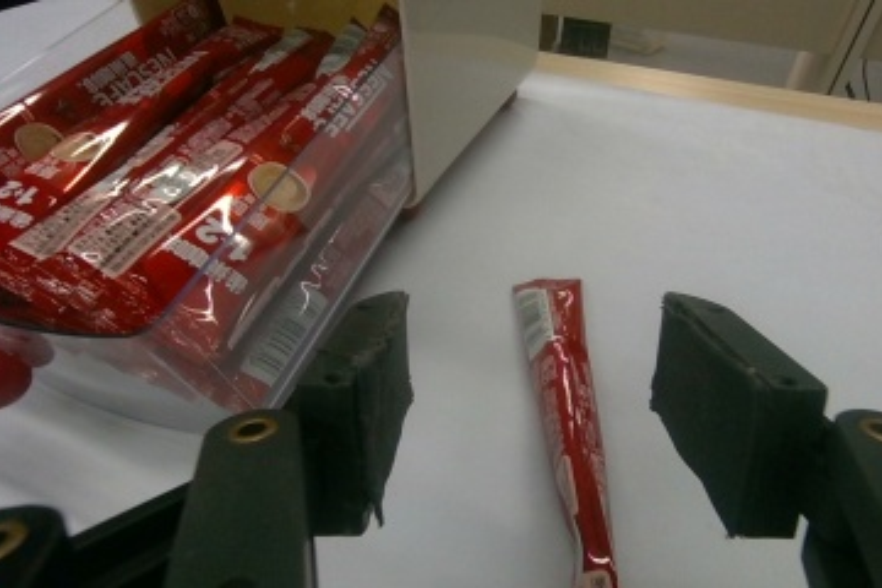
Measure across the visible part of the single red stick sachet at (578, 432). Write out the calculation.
Physical span ≈ 1.5 cm
Opposite edges: (546, 437), (599, 430)
Span in pixels = √((599 - 546)² + (437 - 430)²) = 53 px
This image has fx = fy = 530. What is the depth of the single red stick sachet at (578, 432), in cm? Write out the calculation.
Depth = focal length × physical span / span in pixels = 530 × 1.5 / 53 = 15.0 cm
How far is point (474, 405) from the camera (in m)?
0.17
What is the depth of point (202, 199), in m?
0.15
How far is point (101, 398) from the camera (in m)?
0.16
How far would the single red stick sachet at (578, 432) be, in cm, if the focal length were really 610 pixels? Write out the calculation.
Depth = focal length × physical span / span in pixels = 610 × 1.5 / 53 = 17.3 cm
